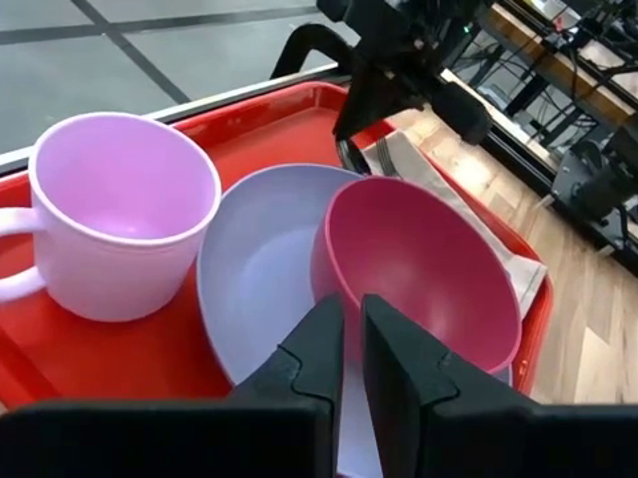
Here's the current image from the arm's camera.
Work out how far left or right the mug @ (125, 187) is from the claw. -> 12.5 cm to the left.
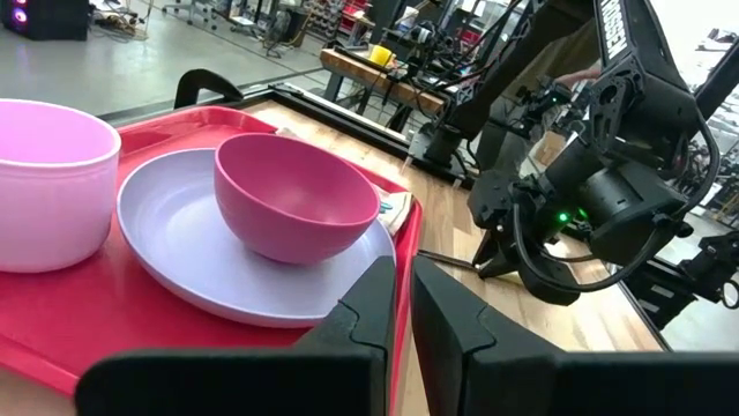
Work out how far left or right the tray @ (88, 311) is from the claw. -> 19.9 cm to the left.
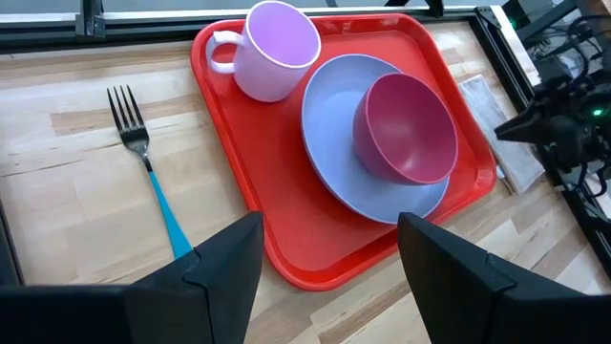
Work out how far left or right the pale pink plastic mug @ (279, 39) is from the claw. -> 4.6 cm to the left.
